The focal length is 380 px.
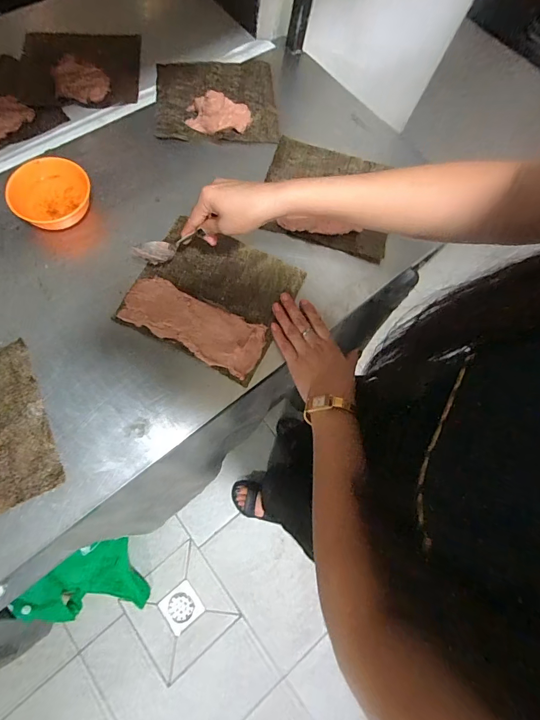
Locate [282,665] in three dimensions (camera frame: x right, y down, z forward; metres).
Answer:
(0.020, 0.830, 1.103)

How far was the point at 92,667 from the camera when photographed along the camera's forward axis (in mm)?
1011

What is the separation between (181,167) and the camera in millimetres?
568

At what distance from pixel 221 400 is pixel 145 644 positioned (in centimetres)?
98.1

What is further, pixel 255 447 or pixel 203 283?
pixel 255 447

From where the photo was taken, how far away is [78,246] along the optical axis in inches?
20.00

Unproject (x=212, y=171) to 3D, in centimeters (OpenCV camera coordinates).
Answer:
(-9.6, -30.2, 57.6)

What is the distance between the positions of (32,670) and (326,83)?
1488 millimetres

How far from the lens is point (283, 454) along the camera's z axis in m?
1.27

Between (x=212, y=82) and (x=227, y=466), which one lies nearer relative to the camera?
(x=212, y=82)

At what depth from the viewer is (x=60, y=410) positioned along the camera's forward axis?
429 mm

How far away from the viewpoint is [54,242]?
50.1 centimetres

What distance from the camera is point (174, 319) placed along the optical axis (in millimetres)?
476

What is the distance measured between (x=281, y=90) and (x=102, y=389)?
0.58 metres

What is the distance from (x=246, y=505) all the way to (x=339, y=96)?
42.16 inches

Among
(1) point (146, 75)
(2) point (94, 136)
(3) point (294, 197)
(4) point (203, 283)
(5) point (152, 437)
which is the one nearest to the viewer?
(3) point (294, 197)

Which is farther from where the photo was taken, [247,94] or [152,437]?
[247,94]

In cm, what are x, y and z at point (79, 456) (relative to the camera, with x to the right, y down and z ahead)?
(-22.1, 10.8, 42.1)

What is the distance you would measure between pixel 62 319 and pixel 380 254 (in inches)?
17.53

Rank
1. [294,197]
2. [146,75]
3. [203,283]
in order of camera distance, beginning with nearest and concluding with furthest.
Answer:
[294,197], [203,283], [146,75]

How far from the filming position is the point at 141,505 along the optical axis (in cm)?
72.4

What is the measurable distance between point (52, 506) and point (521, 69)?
2907mm

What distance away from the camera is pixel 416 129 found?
2206 mm
